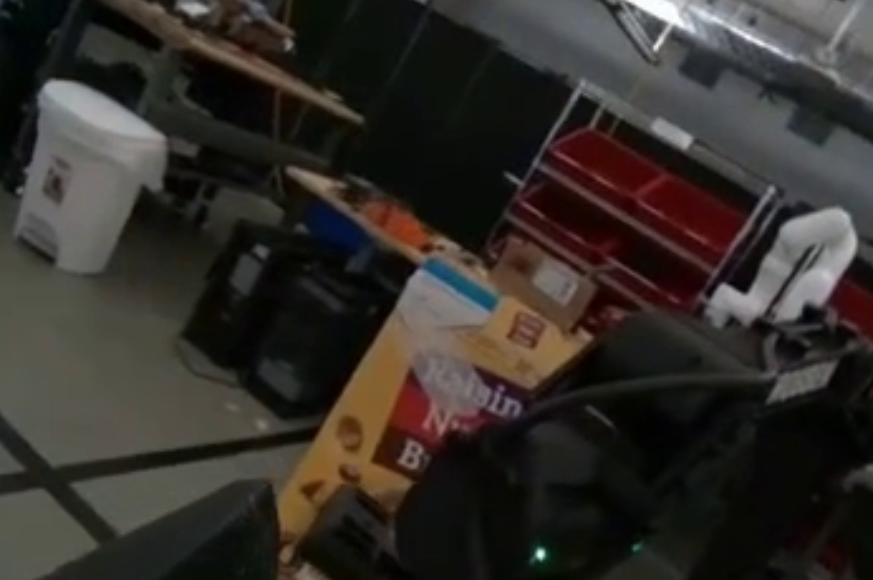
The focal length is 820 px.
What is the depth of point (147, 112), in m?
3.519
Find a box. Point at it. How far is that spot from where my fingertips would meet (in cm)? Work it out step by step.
Where the fingertips would meet: pixel (580, 522), depth: about 11.0 cm
Box: pixel (531, 273), depth: about 313.3 cm
Ahead = object depth - fingertip depth = 313.3 - 11.0 = 302.3 cm
Right of the fingertips: about 8.9 cm
Down from the fingertips: about -42.5 cm
Straight-line distance = sqrt(ahead^2 + right^2 + down^2) = sqrt(302.3^2 + 8.9^2 + (-42.5)^2) = 305.4 cm
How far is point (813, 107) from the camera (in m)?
4.569
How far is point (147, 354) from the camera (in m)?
3.115
